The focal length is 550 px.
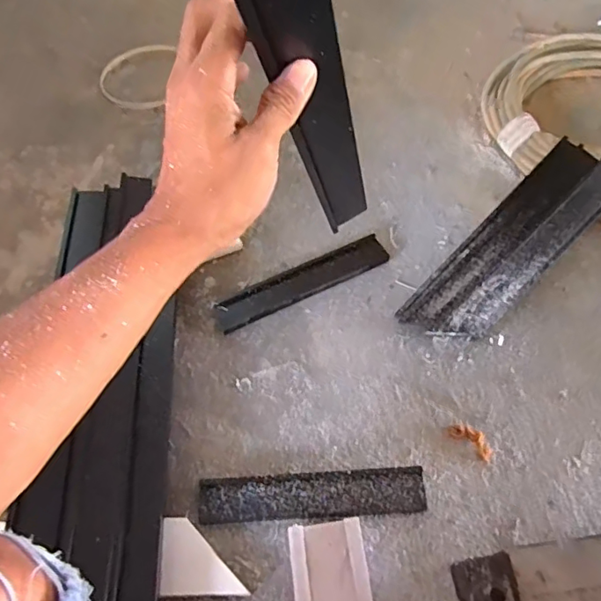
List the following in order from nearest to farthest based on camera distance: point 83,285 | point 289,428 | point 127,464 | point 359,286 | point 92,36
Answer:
point 83,285 → point 127,464 → point 289,428 → point 359,286 → point 92,36

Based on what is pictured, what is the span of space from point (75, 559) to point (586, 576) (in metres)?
0.482

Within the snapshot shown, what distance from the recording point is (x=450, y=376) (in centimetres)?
67.9

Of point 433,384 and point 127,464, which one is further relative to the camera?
point 433,384

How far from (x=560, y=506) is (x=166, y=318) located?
1.665ft

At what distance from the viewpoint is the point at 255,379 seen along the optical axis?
69.7 cm

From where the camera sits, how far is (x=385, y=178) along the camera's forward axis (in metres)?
0.895

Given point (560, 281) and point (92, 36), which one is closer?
point (560, 281)

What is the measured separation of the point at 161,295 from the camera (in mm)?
308

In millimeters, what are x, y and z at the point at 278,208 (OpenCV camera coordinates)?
(-35, -149, 891)

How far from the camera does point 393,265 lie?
779 millimetres

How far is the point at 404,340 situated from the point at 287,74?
45.7 centimetres

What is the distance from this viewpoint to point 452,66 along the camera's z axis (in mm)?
1050

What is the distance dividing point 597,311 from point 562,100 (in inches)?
17.11

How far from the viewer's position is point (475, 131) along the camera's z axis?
0.928 m

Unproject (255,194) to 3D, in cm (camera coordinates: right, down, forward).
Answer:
(-2.5, -6.0, 31.5)

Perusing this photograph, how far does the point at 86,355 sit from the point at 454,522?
0.463 metres

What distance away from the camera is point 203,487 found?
60.7 cm

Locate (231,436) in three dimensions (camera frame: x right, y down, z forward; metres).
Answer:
(-0.082, 0.163, 0.654)

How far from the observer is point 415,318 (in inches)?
27.75

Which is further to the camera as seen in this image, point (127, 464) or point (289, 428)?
point (289, 428)

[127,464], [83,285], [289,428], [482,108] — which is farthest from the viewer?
[482,108]

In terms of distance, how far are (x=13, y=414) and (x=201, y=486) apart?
381mm
